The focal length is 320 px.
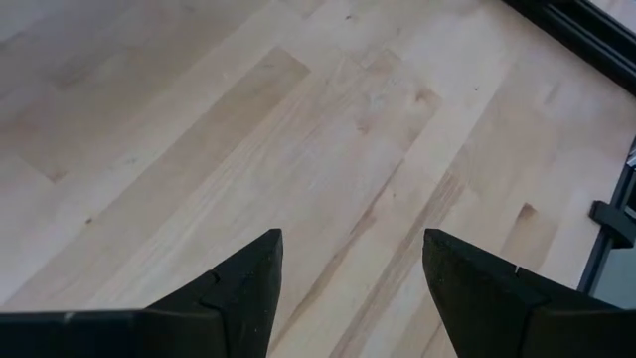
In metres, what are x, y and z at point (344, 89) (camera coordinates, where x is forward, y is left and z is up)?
(0.360, -0.027, 0.103)

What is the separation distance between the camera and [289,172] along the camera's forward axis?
1.055 feet

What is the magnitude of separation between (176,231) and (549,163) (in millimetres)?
420

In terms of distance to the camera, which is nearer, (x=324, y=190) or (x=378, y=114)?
(x=324, y=190)

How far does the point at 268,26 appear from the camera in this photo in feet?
1.204

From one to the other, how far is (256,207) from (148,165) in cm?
10.8

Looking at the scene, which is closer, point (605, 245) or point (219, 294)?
point (219, 294)

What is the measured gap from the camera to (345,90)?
1.183 feet

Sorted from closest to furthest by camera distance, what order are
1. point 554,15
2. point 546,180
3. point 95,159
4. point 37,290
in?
point 37,290 → point 95,159 → point 546,180 → point 554,15

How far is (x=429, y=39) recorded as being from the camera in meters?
0.405

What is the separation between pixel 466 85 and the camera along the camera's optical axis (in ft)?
1.295

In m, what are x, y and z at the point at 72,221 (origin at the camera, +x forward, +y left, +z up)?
(0.273, 0.213, -0.033)

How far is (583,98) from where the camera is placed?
1.392 feet

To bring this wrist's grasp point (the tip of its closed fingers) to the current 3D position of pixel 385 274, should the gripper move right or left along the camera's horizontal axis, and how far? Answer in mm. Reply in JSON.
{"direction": "right", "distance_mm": 52}

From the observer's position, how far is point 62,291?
25.8cm

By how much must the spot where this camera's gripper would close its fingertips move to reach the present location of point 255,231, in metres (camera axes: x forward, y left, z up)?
(0.190, 0.070, -0.026)

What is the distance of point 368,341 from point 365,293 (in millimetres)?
41

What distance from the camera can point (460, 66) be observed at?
40.2cm

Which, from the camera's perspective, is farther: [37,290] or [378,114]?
[378,114]

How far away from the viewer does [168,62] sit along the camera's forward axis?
332 mm

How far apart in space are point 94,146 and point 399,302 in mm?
320

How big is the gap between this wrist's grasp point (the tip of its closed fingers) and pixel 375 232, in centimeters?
21.7

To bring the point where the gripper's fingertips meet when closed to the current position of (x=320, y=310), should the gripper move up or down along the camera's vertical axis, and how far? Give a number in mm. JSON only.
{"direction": "down", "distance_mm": 96}

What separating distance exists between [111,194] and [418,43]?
0.378 m

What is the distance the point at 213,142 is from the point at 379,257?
19.7 centimetres

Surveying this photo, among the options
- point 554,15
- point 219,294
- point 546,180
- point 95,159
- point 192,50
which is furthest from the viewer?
point 554,15

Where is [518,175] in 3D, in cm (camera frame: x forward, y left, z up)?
(37.0, -22.9, 0.8)
